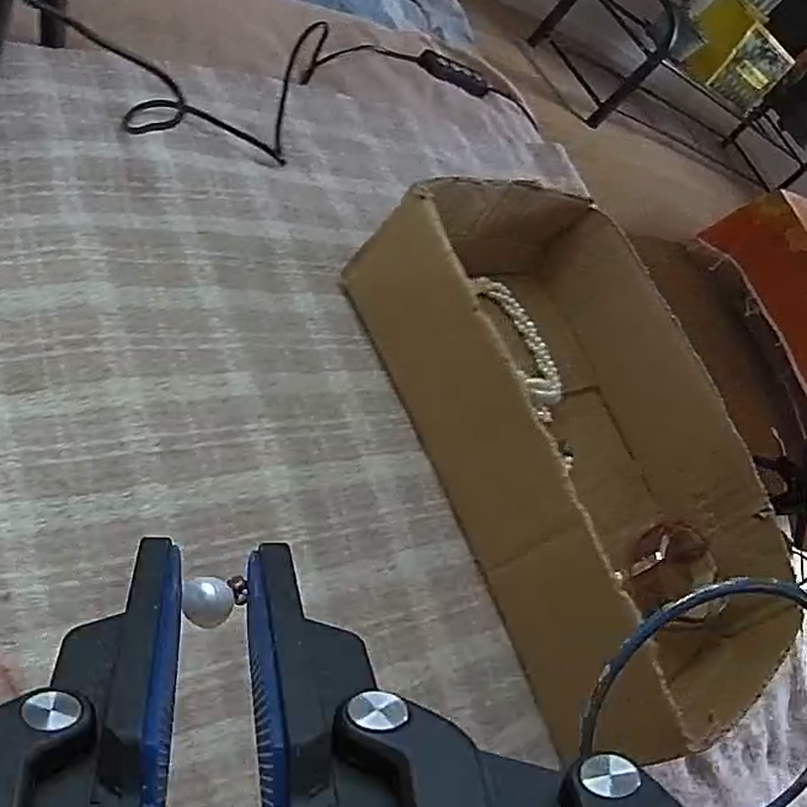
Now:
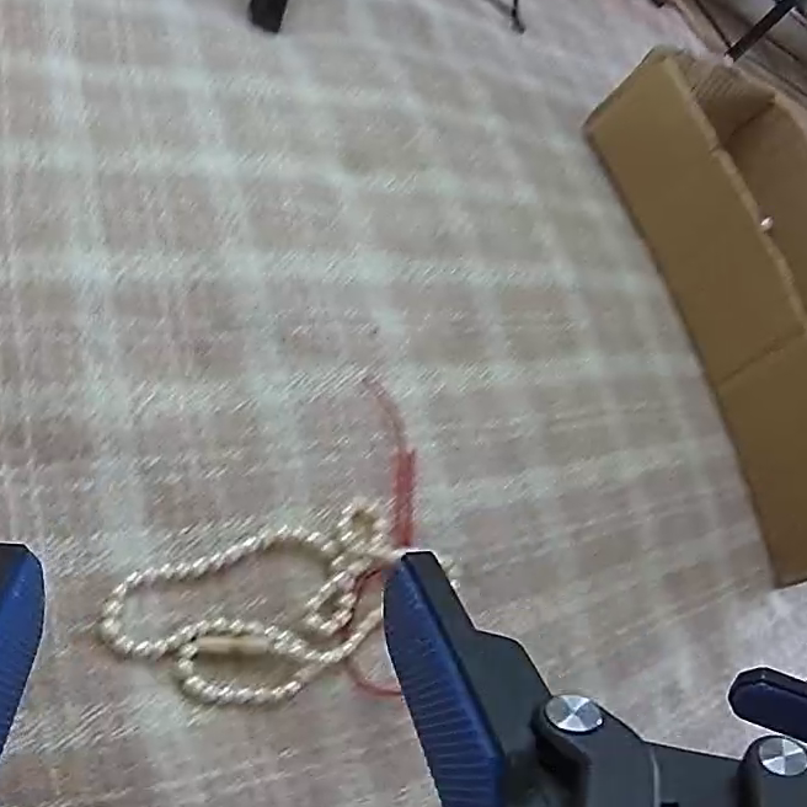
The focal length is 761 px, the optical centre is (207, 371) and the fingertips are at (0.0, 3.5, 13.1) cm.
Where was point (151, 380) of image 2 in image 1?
out of view
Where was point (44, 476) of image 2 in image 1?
out of view
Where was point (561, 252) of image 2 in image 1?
[278, 452]
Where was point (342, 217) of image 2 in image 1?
out of view
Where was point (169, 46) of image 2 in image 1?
out of view
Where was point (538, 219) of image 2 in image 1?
[252, 415]
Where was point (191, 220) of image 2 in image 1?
out of view
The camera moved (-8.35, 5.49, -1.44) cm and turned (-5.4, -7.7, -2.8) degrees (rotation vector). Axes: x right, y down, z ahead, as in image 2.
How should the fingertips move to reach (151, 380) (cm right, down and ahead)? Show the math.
Match in image 1: out of view, so can't triangulate
Depth by eye ≈ 20.0 cm
Right of the camera = (x − centre x) × depth ÷ focal length = (151 − 207) × 20.0 ÷ 761 = -1.5 cm
Down from the camera = (y − centre y) × depth ÷ focal length = (380 − 371) × 20.0 ÷ 761 = 0.2 cm
From the fingertips = (right, down, depth) − fingertips = (-1.5, 0.2, 20.0) − (0.0, 3.5, 13.1) = (-1.5, -3.3, 6.9) cm
Is that point where the fingertips would close? no
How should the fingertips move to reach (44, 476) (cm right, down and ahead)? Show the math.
Match in image 1: out of view, so can't triangulate
Depth by eye ≈ 17.9 cm
Right of the camera = (x − centre x) × depth ÷ focal length = (44 − 207) × 17.9 ÷ 761 = -3.8 cm
Down from the camera = (y − centre y) × depth ÷ focal length = (476 − 371) × 17.9 ÷ 761 = 2.5 cm
From the fingertips = (right, down, depth) − fingertips = (-3.8, 2.5, 17.9) − (0.0, 3.5, 13.1) = (-3.8, -1.0, 4.8) cm
Is that point where the fingertips would close? no
